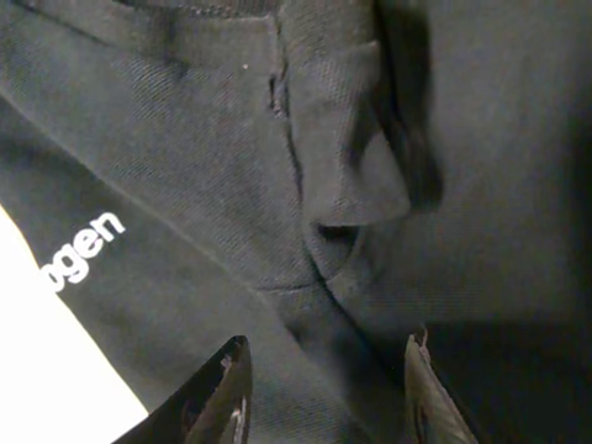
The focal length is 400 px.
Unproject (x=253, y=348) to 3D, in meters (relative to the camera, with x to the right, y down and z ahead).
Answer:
(-0.013, 0.040, 0.129)

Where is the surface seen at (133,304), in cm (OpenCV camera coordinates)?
(-5.5, 2.8, 14.1)

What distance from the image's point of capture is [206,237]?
0.380ft

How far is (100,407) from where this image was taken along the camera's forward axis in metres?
0.142

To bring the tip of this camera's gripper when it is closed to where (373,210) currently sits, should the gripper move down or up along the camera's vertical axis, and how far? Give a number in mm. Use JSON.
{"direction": "up", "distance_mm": 37}

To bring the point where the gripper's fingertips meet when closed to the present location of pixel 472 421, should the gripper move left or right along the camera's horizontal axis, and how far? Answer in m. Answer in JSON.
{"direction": "right", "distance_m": 0.018}

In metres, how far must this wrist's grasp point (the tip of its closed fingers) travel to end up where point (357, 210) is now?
0.038

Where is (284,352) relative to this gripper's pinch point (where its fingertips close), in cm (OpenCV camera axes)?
(-1.0, 0.6, 3.0)

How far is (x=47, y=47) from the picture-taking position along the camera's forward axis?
12.3 cm

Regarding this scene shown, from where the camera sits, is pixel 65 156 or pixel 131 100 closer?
pixel 131 100

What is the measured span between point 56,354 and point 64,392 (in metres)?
0.014

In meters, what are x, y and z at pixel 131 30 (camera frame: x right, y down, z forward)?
(-0.045, -0.053, 0.113)

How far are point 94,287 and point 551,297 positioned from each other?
14.7 centimetres

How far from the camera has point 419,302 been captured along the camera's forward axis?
0.119m

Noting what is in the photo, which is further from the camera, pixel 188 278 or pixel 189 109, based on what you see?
pixel 188 278

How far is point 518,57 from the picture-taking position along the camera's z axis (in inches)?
4.75

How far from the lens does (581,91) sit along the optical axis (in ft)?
0.380

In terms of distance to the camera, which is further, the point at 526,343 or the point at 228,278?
the point at 228,278

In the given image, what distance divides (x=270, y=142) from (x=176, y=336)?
0.245ft

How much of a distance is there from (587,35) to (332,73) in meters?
0.094

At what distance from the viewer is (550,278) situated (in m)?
0.113

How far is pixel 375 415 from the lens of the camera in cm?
11.7

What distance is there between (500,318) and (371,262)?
0.138 feet

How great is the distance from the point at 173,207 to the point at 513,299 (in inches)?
4.06

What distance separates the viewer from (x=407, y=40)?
129mm
